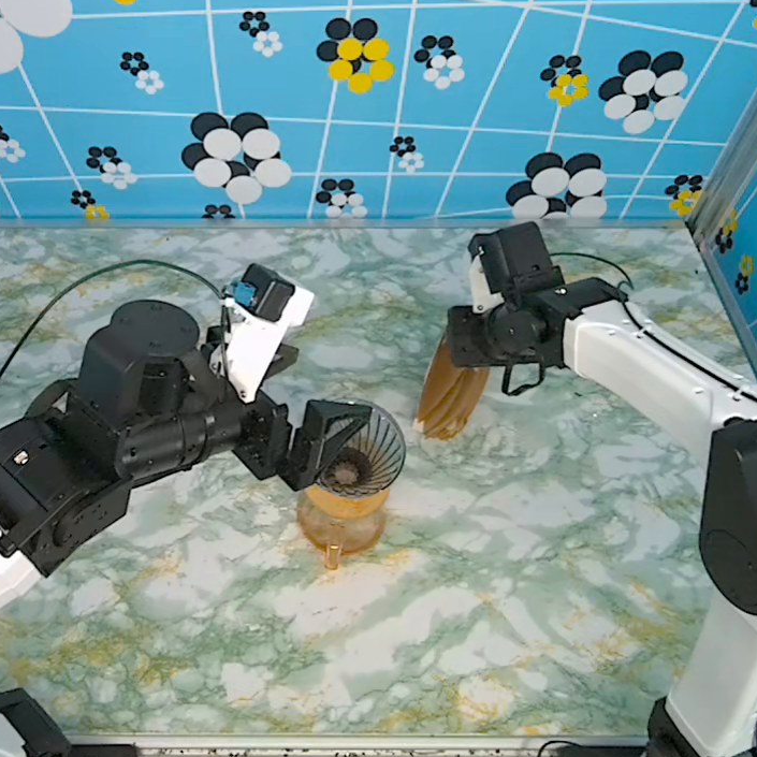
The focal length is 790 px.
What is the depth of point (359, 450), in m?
0.854
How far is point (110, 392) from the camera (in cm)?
47.5
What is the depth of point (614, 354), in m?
0.626
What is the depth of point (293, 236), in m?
1.216
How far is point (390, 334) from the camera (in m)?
1.102
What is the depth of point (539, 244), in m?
0.763
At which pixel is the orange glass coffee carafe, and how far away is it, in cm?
(345, 536), 90.4 cm
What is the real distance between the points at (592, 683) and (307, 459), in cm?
48.7
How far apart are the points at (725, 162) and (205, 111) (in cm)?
76.1
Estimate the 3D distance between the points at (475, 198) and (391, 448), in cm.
55.7
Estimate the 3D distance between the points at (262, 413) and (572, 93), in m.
0.773
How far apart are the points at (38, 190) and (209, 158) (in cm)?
27.8
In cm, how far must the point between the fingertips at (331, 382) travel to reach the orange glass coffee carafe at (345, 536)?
32.5
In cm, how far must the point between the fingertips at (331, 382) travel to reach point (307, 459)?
10.4
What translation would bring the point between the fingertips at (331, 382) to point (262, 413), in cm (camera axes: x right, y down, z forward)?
-5.5, 1.2, -9.1
